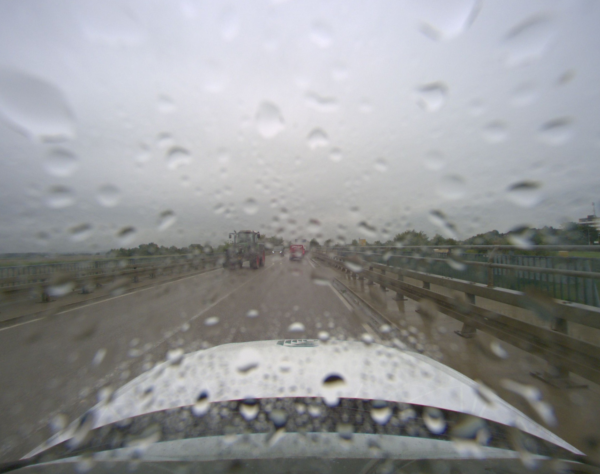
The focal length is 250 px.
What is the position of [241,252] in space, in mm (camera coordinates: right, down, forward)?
(-4438, 1173, 18746)

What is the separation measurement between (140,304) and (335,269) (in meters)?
10.7

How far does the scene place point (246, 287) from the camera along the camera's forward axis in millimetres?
9212

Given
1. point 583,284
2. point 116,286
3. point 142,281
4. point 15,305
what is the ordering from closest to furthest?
point 583,284 → point 15,305 → point 116,286 → point 142,281

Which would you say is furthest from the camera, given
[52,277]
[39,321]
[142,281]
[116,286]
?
[142,281]

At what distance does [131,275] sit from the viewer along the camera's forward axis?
10.1 m

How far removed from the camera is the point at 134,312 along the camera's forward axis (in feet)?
18.9

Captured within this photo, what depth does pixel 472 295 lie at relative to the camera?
3960 mm

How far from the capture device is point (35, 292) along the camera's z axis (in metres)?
6.38

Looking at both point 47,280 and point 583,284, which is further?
point 47,280

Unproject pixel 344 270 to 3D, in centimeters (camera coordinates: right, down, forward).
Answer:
(250, 190, 1434)

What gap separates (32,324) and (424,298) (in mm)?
7779

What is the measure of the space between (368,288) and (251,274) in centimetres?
765

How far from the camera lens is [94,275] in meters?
8.32

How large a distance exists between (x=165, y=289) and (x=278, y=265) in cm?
1252

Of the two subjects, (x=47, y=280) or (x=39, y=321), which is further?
(x=47, y=280)

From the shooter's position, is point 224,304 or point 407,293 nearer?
point 407,293

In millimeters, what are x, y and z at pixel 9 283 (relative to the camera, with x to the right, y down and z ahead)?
(-8047, 1268, 6693)

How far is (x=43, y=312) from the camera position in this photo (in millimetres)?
5933

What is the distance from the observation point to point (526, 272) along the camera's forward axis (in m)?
5.88

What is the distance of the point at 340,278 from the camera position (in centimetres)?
1117

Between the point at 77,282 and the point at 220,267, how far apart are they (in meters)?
12.0

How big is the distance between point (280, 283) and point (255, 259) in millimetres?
8621
